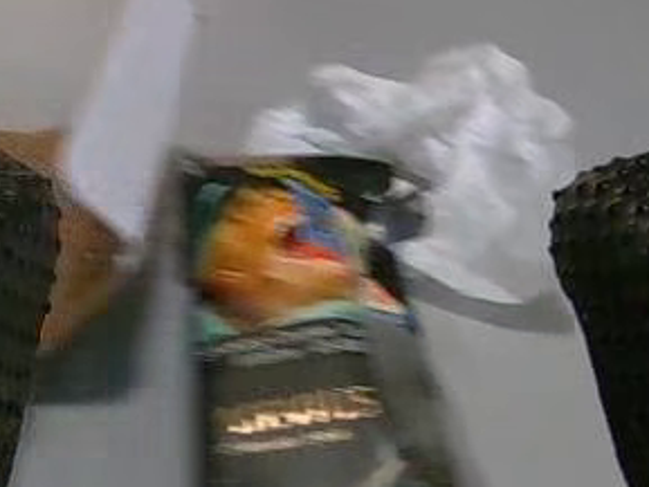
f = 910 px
Ranking the tissue at <443, 146> and the snack packet at <308, 416> by distance from the camera, which comes out farther?

the tissue

What's the depth to point <189, 245>? (Unit: centimetres)

19.9cm

Could you estimate how far point <643, 483> is from the camera? (Unit: centimetres)

9.0cm

